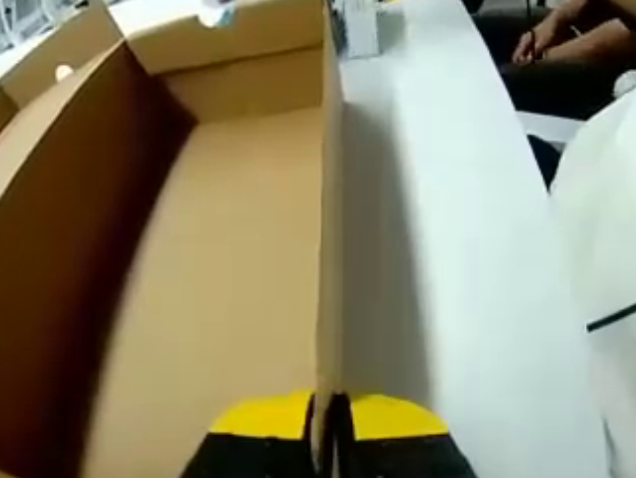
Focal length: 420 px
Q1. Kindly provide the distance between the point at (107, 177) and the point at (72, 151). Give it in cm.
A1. 3.6 centimeters.

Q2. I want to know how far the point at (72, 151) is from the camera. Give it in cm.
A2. 21.1 centimeters.

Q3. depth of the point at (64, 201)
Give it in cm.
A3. 20.2 centimeters.

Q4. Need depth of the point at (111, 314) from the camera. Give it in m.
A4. 0.214 meters.

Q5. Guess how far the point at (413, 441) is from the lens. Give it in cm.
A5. 8.2 centimeters.

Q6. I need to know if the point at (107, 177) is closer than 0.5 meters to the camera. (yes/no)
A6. Yes.

